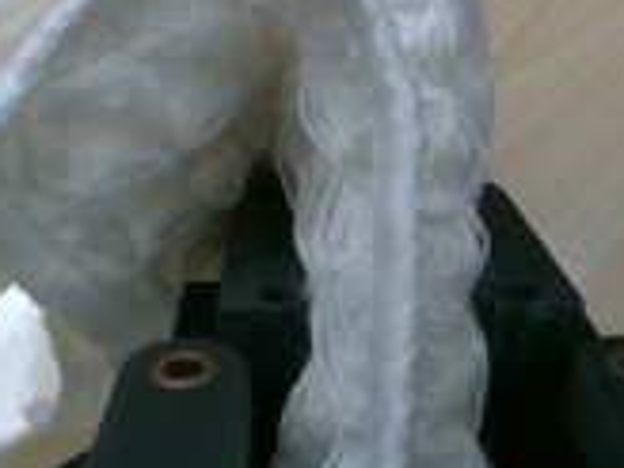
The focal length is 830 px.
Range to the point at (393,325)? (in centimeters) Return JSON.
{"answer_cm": 7.3}
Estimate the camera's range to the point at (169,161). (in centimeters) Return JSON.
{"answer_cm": 9.0}
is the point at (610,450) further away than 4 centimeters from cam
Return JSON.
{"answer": true}
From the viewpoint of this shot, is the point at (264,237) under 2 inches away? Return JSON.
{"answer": false}
